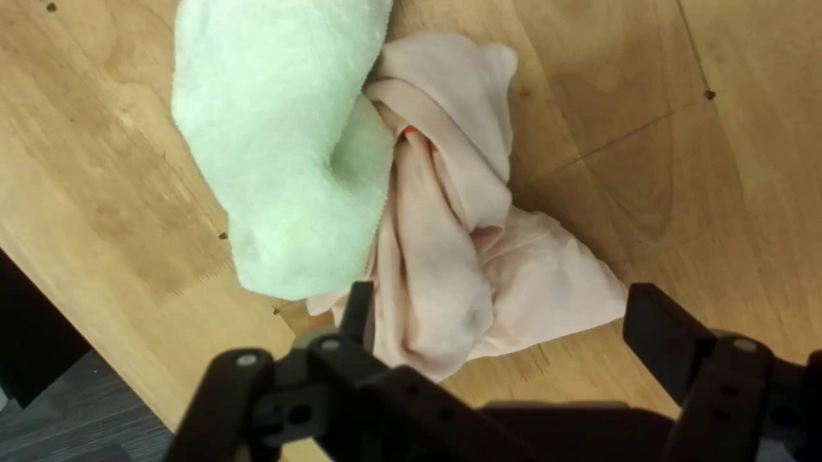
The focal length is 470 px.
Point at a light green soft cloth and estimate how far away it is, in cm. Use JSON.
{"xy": [286, 135], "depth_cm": 19.9}
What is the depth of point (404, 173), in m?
0.23
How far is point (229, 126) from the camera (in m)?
0.20
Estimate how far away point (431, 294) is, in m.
0.26
